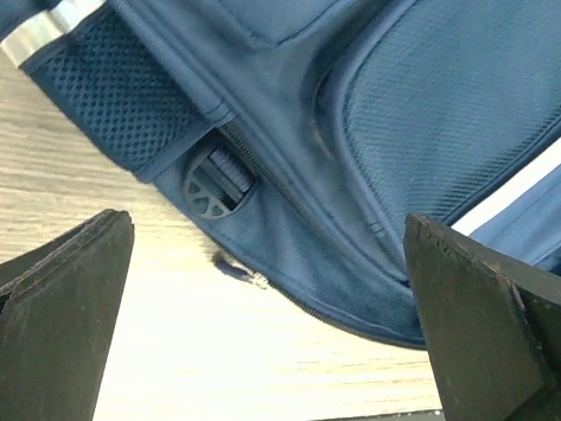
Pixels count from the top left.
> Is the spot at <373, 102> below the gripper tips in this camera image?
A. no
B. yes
A
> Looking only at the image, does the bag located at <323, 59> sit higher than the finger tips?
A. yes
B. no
A
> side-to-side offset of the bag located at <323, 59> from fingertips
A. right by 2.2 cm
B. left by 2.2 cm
A
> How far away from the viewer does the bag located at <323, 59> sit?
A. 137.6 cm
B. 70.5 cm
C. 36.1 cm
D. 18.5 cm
D
